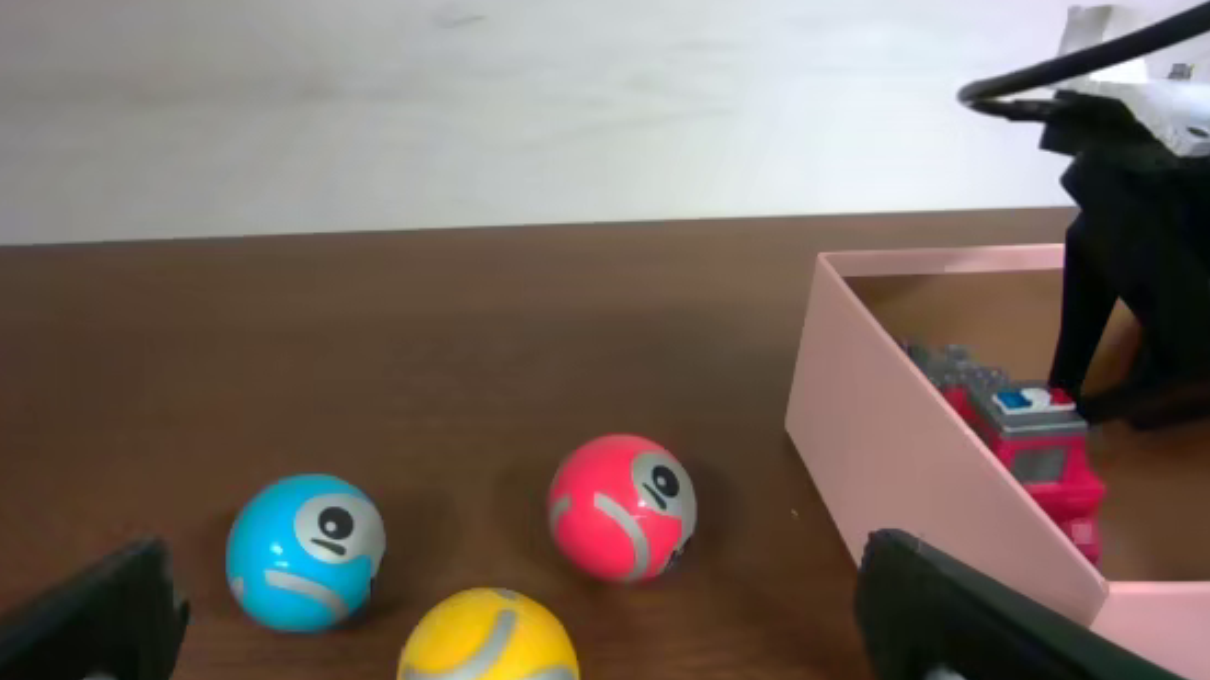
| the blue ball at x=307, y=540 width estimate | 2.1 inches. |
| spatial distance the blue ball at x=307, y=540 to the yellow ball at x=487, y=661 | 3.2 inches. |
